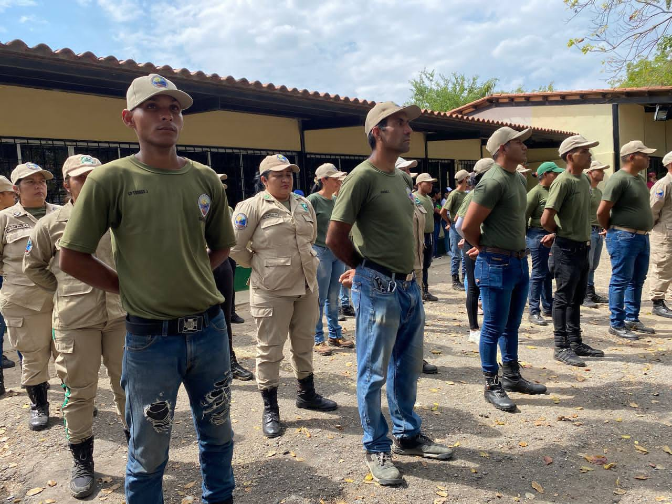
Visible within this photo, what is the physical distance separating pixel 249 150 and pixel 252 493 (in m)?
7.74

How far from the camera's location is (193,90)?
24.1ft

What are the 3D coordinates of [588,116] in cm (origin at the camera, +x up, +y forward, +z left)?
(439, 1705, -819)

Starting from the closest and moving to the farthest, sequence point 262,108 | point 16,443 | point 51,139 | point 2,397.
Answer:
point 16,443 → point 2,397 → point 51,139 → point 262,108

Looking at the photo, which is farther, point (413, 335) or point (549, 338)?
point (549, 338)

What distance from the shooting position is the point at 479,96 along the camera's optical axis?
4747 cm

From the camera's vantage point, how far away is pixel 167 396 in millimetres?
2232

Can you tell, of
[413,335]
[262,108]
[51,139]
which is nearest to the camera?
[413,335]

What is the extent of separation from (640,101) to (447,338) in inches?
532

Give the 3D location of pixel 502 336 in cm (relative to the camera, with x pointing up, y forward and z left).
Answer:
(-71, 445, -141)

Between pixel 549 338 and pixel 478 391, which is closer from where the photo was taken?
pixel 478 391

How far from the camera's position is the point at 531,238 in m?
6.95

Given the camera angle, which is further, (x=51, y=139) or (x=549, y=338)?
(x=51, y=139)

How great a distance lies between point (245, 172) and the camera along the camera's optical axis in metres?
9.87

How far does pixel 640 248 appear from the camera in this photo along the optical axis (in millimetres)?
5953

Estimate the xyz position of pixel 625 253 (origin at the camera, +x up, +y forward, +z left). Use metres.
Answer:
(-0.02, 5.95, -3.28)

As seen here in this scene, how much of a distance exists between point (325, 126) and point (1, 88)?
18.6ft

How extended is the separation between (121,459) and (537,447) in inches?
111

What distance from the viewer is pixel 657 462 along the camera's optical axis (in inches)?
127

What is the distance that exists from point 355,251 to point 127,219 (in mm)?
1483

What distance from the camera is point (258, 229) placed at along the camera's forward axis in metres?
4.14

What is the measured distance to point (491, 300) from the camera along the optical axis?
408 cm

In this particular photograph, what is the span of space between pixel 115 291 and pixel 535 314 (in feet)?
19.3
